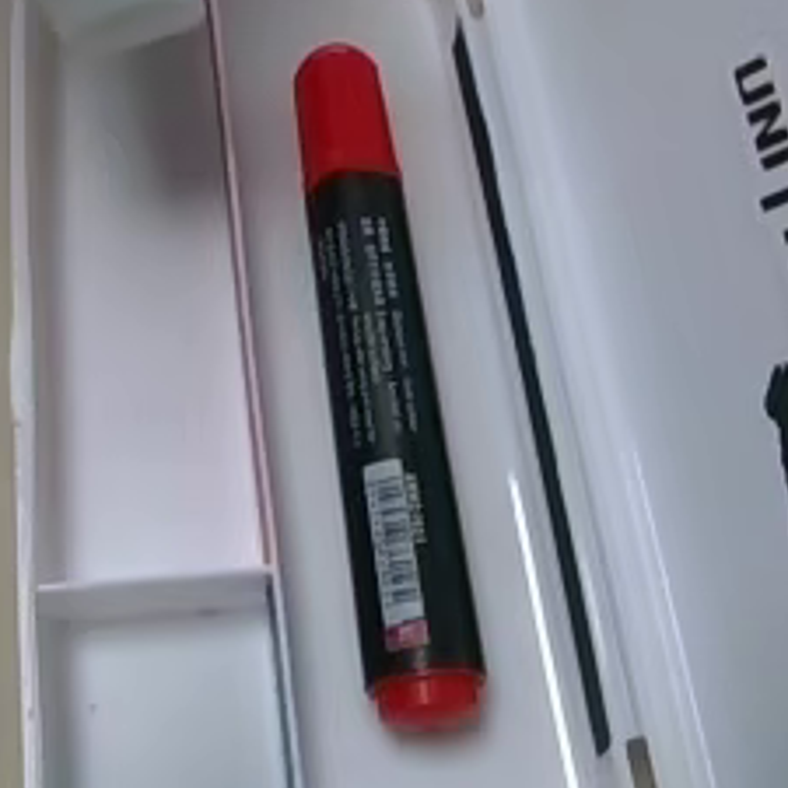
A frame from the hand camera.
To push the case at 754,120 off the nearer of the photo's left and right edges, which side of it do I poke, left or right?
Left
Which way should the camera pan to bring the case at 754,120 to the middle of the frame: left or right?
Right
